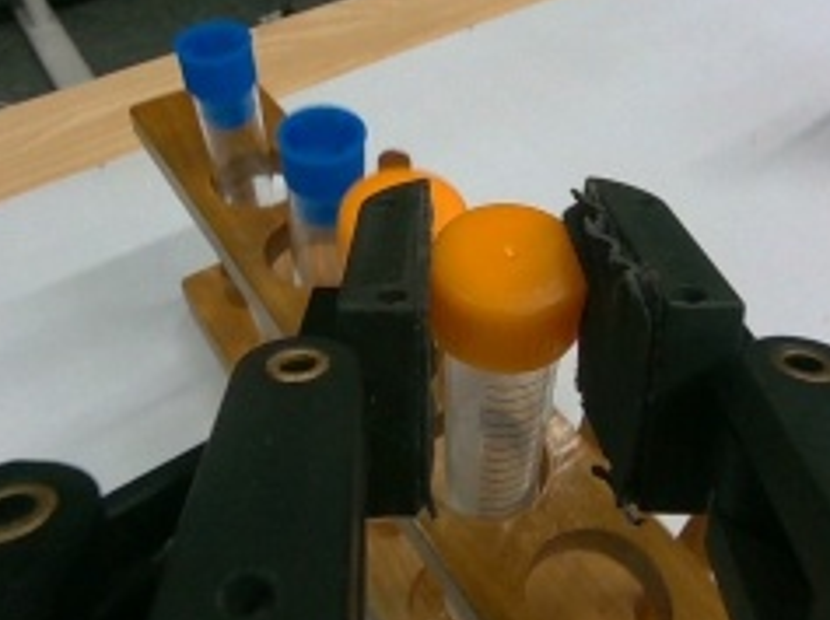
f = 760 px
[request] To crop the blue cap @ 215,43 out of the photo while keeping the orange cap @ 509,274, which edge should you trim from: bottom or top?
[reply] Top
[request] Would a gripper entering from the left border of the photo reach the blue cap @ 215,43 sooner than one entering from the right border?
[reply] Yes
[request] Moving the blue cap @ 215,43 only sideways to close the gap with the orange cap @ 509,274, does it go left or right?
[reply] Right
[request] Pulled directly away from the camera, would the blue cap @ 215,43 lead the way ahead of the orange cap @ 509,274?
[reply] Yes
